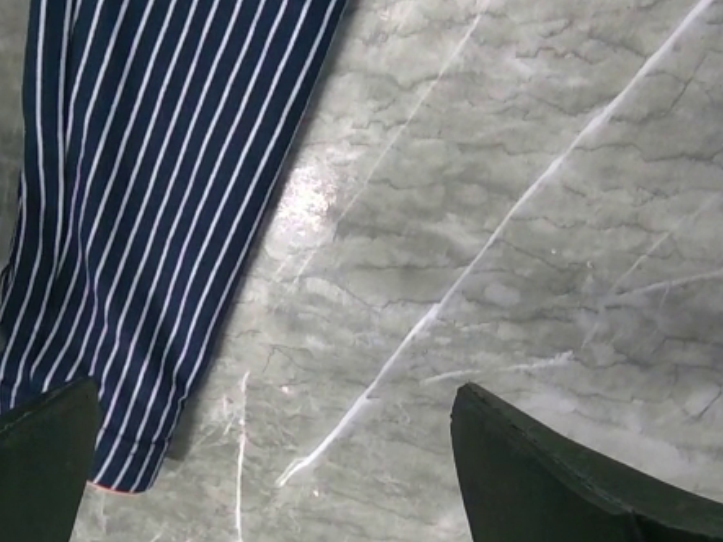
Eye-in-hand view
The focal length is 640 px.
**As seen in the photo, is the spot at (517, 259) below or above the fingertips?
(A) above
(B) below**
A

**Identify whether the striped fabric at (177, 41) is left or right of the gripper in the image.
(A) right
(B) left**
B

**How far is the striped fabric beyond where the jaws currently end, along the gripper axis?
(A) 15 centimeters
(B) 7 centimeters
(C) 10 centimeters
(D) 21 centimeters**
C

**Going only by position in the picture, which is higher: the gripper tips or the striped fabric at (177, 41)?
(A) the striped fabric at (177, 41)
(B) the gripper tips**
A

